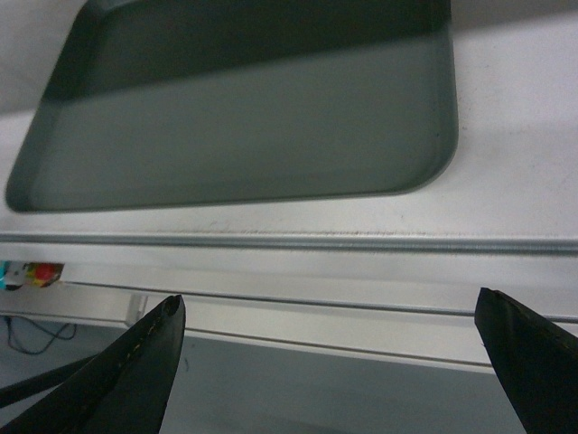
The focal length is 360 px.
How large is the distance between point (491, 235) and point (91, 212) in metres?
0.28

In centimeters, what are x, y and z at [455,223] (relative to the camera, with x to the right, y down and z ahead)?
(8.2, 0.0, 18.7)

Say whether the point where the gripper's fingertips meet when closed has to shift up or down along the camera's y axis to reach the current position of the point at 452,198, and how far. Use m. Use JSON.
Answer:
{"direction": "up", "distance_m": 0.036}

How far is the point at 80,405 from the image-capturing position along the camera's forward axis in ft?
0.21

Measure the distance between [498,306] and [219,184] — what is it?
0.20 m

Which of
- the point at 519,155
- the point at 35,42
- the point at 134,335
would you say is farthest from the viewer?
the point at 35,42

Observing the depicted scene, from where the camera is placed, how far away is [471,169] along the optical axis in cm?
19.4

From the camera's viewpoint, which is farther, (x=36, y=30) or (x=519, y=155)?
(x=36, y=30)

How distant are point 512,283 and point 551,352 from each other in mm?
119

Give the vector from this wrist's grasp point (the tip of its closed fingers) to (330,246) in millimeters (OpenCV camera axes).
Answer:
(11, -10, 109)

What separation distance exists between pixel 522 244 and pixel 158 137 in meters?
0.26

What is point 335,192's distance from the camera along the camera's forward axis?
0.711 feet

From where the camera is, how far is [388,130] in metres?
0.22

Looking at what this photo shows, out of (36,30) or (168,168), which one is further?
(36,30)

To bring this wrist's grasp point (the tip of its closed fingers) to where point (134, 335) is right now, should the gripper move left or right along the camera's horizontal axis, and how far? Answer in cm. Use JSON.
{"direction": "left", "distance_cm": 4.5}

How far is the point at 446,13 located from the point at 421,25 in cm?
1.9

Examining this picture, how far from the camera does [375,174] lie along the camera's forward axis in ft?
0.70

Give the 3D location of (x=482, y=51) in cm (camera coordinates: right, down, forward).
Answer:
(11.3, -10.4, 21.9)

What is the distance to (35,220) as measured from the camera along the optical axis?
1.016ft

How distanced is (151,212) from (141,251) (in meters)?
0.03

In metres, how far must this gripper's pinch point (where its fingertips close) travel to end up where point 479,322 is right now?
0.04

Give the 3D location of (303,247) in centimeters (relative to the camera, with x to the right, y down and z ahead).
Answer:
(0.5, 1.4, 21.7)

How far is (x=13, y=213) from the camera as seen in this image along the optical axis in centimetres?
32.2

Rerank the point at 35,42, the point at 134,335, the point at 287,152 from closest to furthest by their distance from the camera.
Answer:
the point at 134,335, the point at 287,152, the point at 35,42

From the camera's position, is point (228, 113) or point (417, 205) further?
point (228, 113)

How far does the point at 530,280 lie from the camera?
0.18 meters

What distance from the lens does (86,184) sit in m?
0.30
